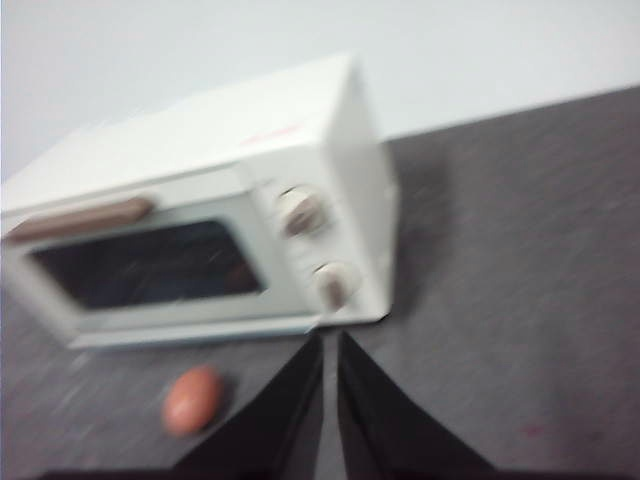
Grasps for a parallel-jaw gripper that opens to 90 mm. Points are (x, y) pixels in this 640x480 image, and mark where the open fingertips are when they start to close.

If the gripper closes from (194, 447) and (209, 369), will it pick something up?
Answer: Yes

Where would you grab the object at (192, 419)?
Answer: [[180, 449], [217, 369]]

